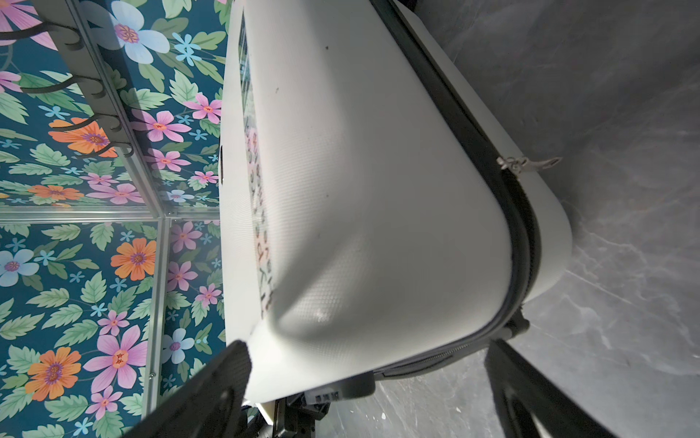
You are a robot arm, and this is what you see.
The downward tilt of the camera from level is 28 degrees.
